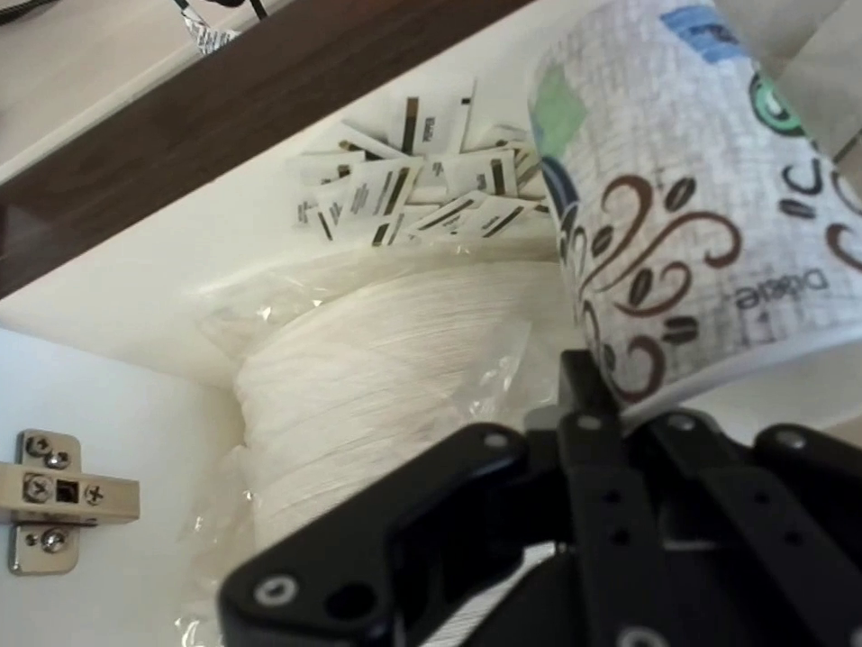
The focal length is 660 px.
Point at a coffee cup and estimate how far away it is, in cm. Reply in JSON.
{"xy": [703, 205], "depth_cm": 13.5}
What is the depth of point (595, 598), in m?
0.075
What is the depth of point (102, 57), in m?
0.853
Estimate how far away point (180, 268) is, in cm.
25.8
